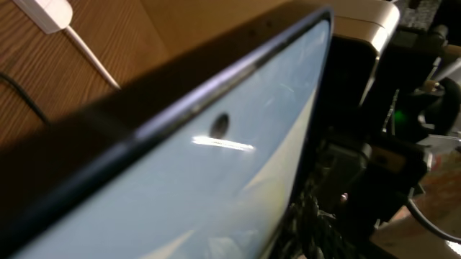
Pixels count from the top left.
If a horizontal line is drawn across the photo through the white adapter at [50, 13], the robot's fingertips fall below it.
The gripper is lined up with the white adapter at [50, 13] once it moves 23.0 centimetres to the left and 7.6 centimetres up.
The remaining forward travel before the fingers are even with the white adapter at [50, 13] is 26.0 centimetres.
